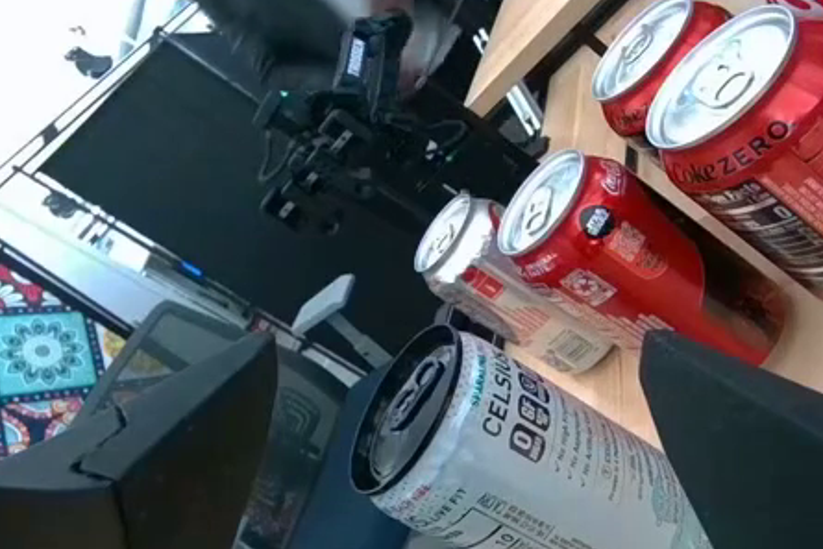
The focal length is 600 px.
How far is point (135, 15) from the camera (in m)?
3.116
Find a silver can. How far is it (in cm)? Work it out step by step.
Location: (470, 274)
Endpoints: (439, 216), (570, 372)
Apparent span = sqrt((570 - 439)**2 + (372 - 216)**2) = 204 px
Physical span ~ 12.8 cm
Distance = focal length * physical span / apparent span = 600 * 12.8 / 204 = 37.6 cm
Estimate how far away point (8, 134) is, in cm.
261.3
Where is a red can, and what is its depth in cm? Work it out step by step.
Location: (592, 239)
Endpoints: (605, 321), (685, 219)
Apparent span = sqrt((685 - 605)**2 + (321 - 219)**2) = 130 px
Physical span ~ 5.4 cm
Distance = focal length * physical span / apparent span = 600 * 5.4 / 130 = 24.9 cm
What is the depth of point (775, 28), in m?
0.177
